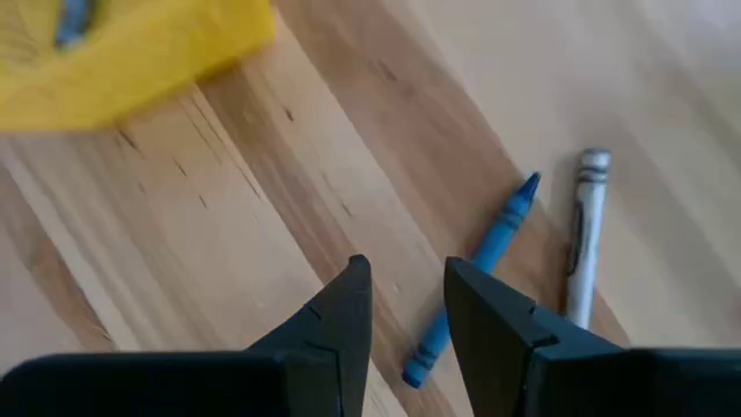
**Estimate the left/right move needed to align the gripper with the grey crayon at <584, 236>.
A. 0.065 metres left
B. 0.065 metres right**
B

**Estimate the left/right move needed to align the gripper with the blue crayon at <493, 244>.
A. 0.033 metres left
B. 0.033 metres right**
B

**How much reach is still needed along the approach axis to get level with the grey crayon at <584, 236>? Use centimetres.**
3.0 centimetres.

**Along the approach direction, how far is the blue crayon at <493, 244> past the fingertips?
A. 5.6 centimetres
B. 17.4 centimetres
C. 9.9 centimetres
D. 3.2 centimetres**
D

